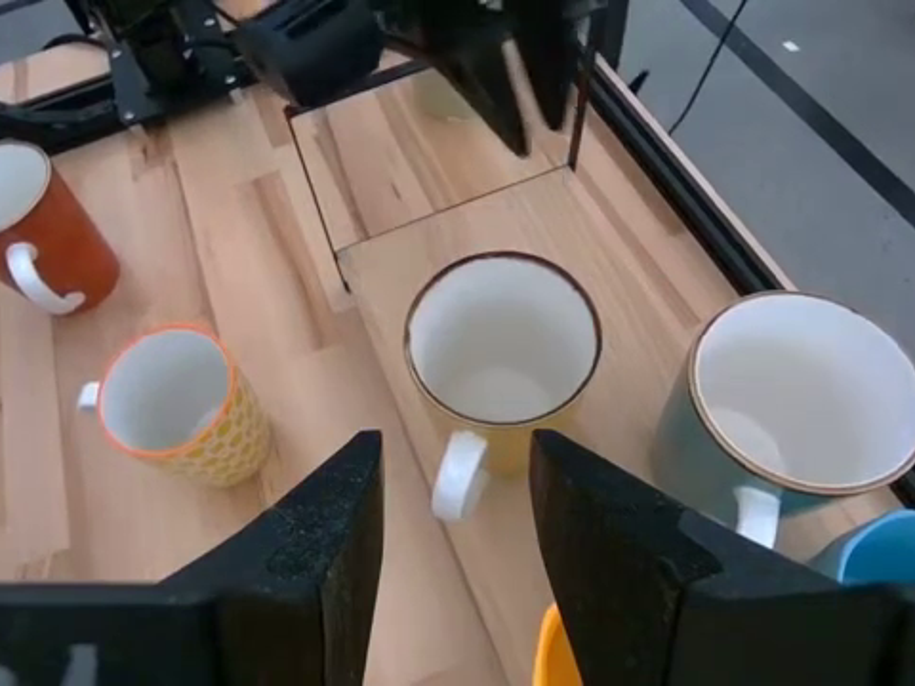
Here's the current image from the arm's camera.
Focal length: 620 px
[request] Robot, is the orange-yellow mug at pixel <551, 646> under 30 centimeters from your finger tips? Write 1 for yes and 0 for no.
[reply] 1
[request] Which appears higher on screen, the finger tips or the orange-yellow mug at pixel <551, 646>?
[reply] the finger tips
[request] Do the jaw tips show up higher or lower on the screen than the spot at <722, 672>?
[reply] higher
